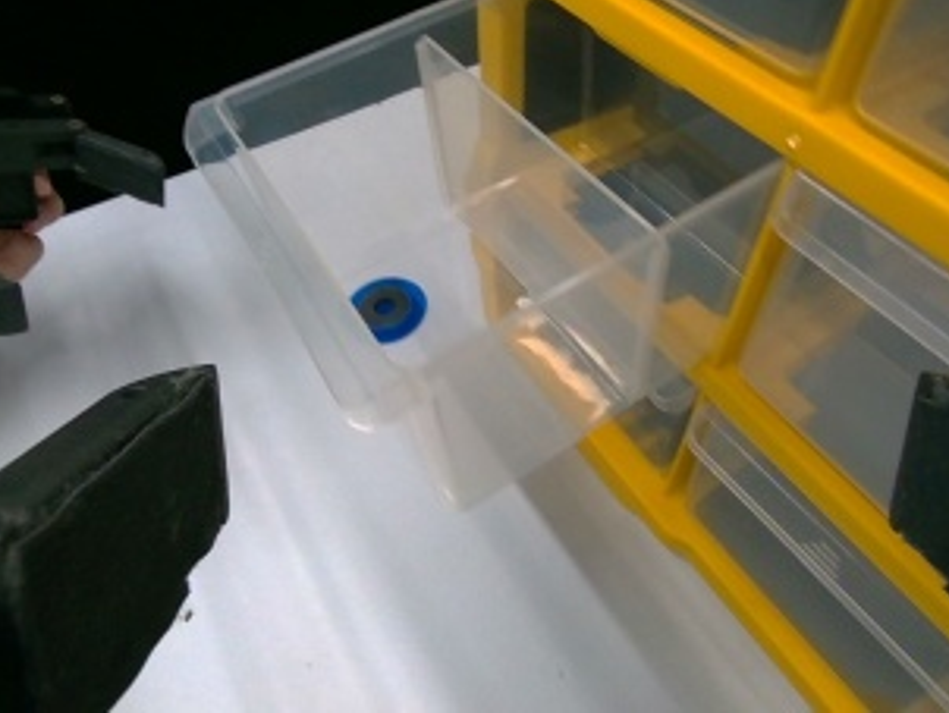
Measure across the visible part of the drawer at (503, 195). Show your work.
Real size ~ 13.6 cm
Opposite edges: (406, 19), (622, 410)
Apparent size = sqrt((622 - 406)**2 + (410 - 19)**2) = 447 px
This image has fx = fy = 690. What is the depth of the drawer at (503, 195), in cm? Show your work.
Distance = focal length * real size / apparent size = 690 * 13.6 / 447 = 21.0 cm
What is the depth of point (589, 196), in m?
0.17
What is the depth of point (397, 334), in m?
0.23
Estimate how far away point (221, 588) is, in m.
0.30
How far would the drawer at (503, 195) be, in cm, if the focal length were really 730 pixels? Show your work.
Distance = focal length * real size / apparent size = 730 * 13.6 / 447 = 22.2 cm
